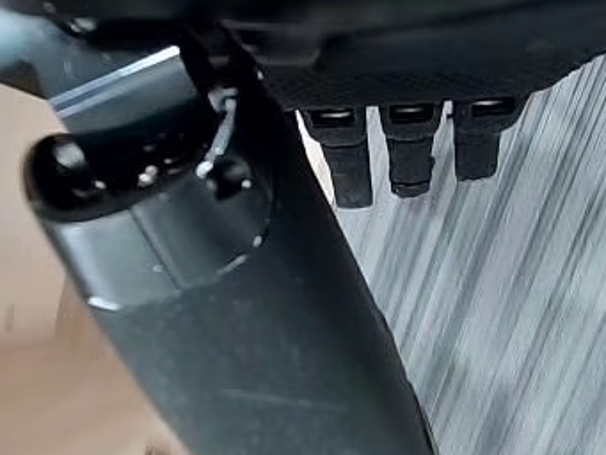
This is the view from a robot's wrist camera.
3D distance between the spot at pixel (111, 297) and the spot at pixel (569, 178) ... 23 in
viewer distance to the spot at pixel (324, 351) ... 3 in
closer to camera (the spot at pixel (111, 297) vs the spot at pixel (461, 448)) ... the spot at pixel (111, 297)
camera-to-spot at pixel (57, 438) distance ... 22 in
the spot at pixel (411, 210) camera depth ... 26 in
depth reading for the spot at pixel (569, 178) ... 22 in
